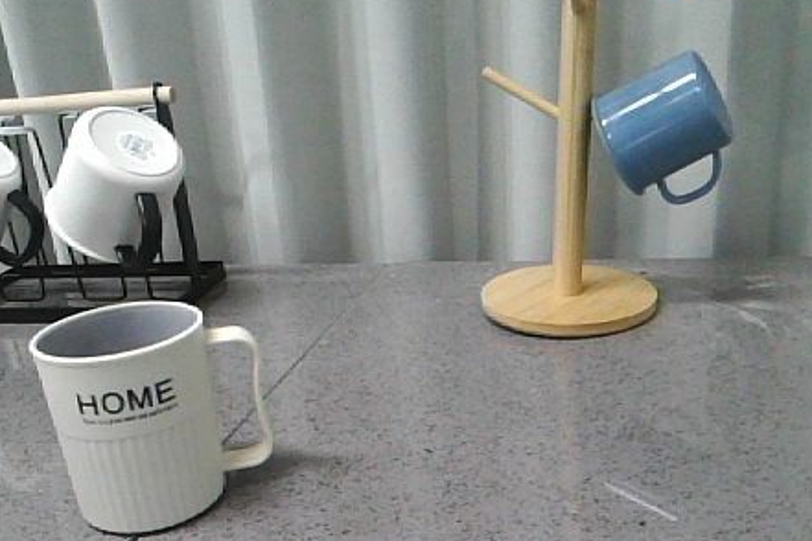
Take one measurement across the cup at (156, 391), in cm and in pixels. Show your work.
Real span ≈ 11.5 cm
Edge pixels: (129, 305), (195, 514)
Span in pixels = √((195 - 129)² + (514 - 305)²) = 219 px
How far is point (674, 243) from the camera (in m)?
0.78
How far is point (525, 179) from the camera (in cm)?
78.6
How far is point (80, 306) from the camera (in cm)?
79.4
